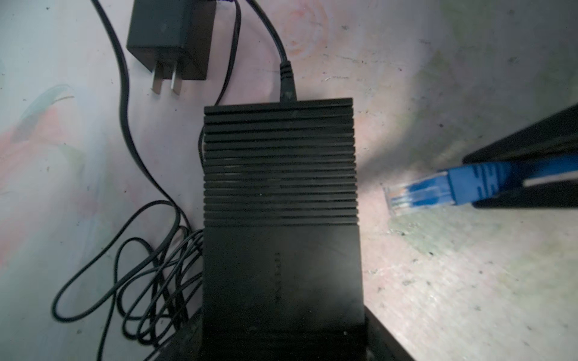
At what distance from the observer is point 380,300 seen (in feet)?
0.340

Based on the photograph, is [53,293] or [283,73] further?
[53,293]

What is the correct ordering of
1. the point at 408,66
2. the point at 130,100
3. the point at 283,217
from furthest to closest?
the point at 130,100, the point at 408,66, the point at 283,217

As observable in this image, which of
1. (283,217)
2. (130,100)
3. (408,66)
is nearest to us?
(283,217)

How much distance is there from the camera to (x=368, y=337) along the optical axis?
0.233 feet

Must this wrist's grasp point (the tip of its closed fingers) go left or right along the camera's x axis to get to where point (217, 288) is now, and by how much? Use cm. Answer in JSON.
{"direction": "left", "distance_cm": 2.5}

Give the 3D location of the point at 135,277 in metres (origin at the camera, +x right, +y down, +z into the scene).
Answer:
(-0.088, 0.045, 0.122)

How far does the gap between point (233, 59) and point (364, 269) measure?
5.43 inches

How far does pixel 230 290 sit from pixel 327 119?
0.079 meters

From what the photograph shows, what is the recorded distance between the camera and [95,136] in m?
0.136

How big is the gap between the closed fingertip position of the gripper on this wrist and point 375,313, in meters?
0.050

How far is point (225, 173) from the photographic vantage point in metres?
0.089

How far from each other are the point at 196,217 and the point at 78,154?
0.096m

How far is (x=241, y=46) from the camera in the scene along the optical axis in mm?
126

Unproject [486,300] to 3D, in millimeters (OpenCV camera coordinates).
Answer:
(100, 46, 98)

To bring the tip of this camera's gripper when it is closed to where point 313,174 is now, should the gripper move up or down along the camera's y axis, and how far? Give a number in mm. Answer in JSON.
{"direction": "up", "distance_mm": 60}

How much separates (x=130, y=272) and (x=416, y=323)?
0.525ft

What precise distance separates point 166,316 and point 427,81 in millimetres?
189

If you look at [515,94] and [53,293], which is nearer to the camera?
[515,94]

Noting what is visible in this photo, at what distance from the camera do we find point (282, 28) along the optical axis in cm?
12.4

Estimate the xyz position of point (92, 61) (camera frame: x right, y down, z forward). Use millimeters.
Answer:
(-132, -89, 141)

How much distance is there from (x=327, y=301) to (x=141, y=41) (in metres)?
0.149

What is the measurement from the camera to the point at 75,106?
0.140 meters

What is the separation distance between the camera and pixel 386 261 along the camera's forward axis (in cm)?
10.5

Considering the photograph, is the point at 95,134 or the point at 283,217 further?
the point at 95,134

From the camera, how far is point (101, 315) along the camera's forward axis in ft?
0.407

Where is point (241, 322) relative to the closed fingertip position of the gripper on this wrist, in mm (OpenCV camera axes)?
(-15, -4, -13)
